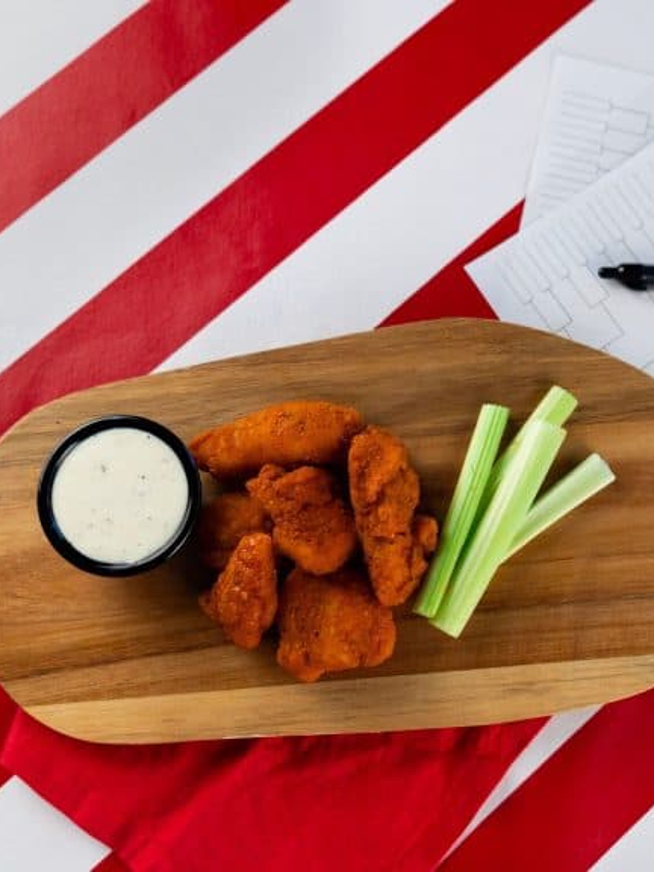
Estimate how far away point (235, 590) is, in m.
0.754
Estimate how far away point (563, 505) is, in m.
0.792
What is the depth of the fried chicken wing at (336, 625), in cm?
76.5
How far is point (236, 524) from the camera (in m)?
0.771
